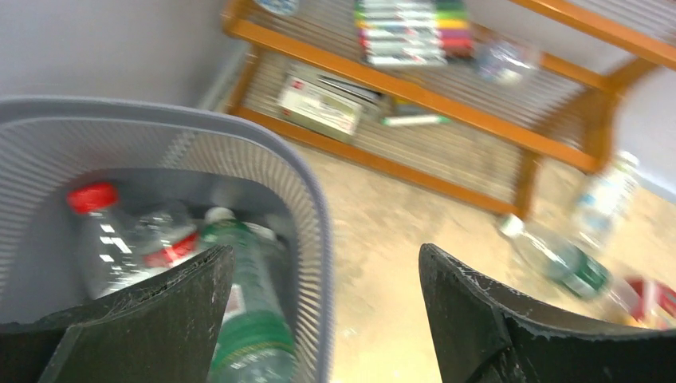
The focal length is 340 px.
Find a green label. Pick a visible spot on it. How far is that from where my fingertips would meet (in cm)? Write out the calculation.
Where the fingertips would meet: pixel (325, 250), depth ≈ 14.8 cm
Green label: pixel (585, 282), depth ≈ 50.1 cm
Forward = object depth - fingertip depth = 50.1 - 14.8 = 35.3 cm
Right of the fingertips ≈ 36.5 cm
Down from the fingertips ≈ 10.5 cm
Total distance = √(forward² + right² + down²) = √(35.3² + 36.5² + 10.5²) = 51.9 cm
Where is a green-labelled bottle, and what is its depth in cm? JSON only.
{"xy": [254, 359], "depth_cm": 24.2}
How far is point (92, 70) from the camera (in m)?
0.331
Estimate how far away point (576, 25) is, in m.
0.300
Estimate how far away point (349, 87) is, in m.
0.519
